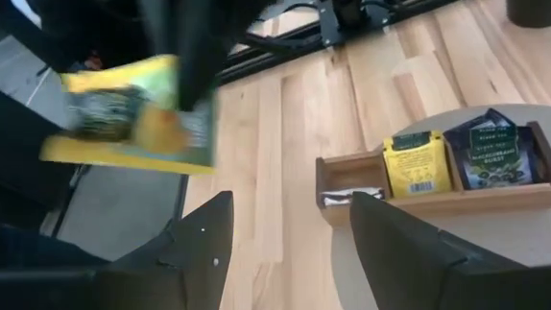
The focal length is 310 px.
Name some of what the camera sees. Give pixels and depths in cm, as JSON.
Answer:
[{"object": "dark blue-black sachet", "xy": [490, 154], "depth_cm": 34.1}, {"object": "yellow sachet", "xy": [414, 164], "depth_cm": 38.0}]

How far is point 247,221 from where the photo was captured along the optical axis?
0.494 meters

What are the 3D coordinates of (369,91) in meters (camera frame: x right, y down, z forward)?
(0.157, -0.107, 0.527)

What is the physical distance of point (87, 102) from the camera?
12.2 centimetres

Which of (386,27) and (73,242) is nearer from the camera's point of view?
(386,27)

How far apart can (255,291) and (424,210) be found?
243 mm

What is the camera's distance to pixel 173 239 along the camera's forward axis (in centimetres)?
6.8

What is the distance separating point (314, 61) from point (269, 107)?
13.2cm

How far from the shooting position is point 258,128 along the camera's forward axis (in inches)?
23.33

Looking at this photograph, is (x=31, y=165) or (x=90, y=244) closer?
(x=90, y=244)

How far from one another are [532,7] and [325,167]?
36.0 cm

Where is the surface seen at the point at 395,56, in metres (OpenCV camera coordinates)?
(0.208, -0.172, 0.544)

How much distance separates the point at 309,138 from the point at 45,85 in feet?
12.225

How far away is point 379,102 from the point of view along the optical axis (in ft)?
1.661

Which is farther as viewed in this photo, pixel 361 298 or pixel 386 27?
pixel 386 27

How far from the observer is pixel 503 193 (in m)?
0.324

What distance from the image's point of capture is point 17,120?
1.964m

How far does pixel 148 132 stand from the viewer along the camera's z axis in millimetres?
132
